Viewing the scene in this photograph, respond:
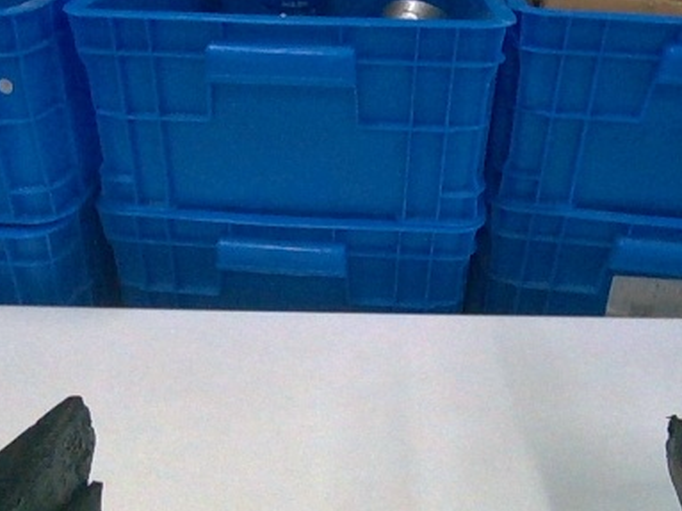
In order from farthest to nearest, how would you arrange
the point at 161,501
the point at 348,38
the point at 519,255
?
the point at 519,255 > the point at 348,38 > the point at 161,501

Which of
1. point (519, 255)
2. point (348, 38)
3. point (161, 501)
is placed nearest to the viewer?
point (161, 501)

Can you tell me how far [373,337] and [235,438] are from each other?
0.443 ft

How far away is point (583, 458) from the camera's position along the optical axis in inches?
17.25

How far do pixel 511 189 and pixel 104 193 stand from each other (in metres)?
0.335

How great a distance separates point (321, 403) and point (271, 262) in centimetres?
14.9

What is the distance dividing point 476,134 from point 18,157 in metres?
0.339

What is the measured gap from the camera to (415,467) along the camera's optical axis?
431 mm

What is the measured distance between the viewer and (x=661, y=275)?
61.8 centimetres

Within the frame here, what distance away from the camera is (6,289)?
0.580 m

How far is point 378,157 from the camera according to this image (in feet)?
1.805

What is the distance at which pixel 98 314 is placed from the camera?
0.558 metres

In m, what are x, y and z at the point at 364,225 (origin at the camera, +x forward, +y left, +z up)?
(0.576, -0.019, 0.024)

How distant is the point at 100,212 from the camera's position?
0.592 meters

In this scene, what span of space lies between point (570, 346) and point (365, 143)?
0.213 meters

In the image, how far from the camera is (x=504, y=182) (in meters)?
0.598

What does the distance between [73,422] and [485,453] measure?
380 mm

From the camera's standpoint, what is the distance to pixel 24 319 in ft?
1.804

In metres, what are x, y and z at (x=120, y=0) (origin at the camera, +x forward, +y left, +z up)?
(0.586, 0.181, 0.210)

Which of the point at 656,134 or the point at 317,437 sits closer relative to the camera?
the point at 317,437

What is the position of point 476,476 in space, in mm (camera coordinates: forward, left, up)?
(426, -79, -130)

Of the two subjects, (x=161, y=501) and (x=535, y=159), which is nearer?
(x=161, y=501)

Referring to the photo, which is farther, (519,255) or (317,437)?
(519,255)
